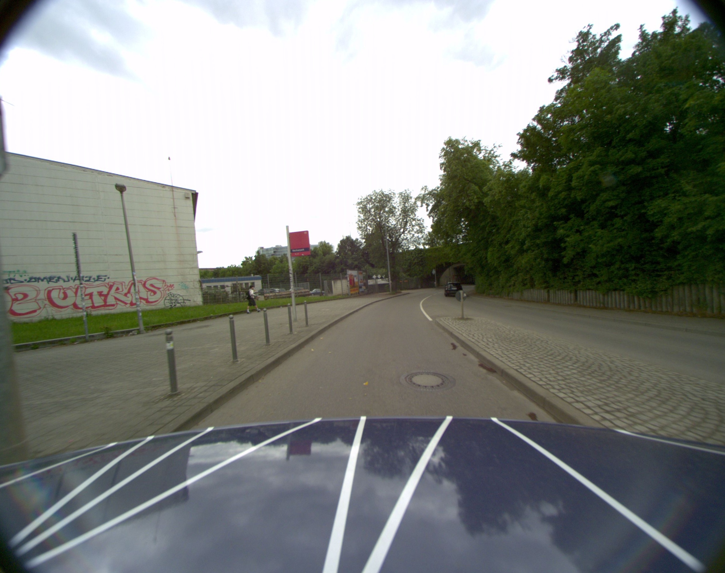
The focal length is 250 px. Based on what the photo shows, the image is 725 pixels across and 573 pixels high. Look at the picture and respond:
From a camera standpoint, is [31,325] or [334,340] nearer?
[334,340]

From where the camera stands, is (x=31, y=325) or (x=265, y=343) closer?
(x=265, y=343)

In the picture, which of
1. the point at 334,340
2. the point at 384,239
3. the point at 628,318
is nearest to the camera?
the point at 334,340

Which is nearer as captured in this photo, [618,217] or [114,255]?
[618,217]

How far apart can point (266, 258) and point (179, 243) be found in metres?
59.0

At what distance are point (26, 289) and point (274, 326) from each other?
1586 cm

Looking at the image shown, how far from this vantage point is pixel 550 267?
13788 millimetres

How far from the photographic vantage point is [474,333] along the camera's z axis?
23.7 feet

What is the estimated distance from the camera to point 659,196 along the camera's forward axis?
8386 millimetres

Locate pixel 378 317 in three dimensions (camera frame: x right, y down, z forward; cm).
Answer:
(74, 136, 1248)

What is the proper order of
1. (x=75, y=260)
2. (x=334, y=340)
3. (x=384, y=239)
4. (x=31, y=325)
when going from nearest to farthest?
(x=334, y=340) < (x=31, y=325) < (x=75, y=260) < (x=384, y=239)

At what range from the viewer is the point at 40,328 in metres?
12.4

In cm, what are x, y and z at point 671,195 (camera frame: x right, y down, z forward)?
(986, -299, 816)

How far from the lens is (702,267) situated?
26.7 feet

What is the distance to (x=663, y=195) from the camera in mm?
8322

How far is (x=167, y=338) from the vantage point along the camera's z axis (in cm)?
984

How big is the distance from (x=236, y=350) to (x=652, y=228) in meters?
14.7

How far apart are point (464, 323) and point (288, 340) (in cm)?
592

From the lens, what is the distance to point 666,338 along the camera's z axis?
6778 mm

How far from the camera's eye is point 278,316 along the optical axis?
45.2 feet

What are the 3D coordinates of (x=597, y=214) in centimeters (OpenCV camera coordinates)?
(977, -312, 1064)

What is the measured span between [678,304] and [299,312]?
1640 centimetres

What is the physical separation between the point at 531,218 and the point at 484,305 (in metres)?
6.01
